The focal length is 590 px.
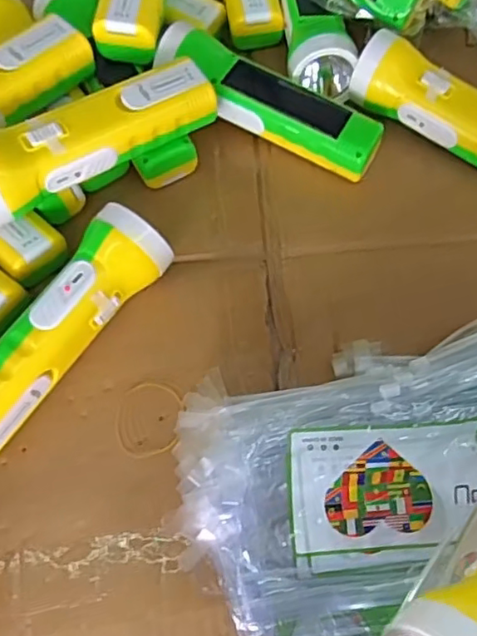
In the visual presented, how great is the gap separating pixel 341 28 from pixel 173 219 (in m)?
0.195

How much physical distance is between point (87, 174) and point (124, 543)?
0.229m

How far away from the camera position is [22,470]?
37.0cm

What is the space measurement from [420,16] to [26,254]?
335 mm

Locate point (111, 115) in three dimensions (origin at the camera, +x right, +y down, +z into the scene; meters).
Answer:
(-0.077, -0.125, 0.389)

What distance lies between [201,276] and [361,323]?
0.376 ft

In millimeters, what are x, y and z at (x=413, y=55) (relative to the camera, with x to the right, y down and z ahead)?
(126, -187, 425)

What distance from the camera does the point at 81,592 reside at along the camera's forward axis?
1.117ft

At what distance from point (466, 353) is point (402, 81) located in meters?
0.208

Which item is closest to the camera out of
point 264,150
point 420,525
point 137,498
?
point 420,525

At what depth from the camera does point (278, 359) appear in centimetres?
38.7

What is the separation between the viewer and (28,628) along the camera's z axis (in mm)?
335

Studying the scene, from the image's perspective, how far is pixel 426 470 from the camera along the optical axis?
327mm

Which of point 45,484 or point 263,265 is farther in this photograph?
point 263,265

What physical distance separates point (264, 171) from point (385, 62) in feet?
0.375

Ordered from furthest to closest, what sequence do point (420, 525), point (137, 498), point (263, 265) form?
point (263, 265)
point (137, 498)
point (420, 525)

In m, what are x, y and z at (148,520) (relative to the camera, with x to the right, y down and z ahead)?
(-0.053, 0.122, 0.353)

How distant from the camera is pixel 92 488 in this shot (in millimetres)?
362

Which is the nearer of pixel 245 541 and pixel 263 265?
pixel 245 541

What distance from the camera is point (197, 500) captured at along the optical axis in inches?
12.81

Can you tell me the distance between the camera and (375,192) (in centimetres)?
43.8

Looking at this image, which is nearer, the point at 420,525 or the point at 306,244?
the point at 420,525

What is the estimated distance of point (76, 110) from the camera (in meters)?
0.389
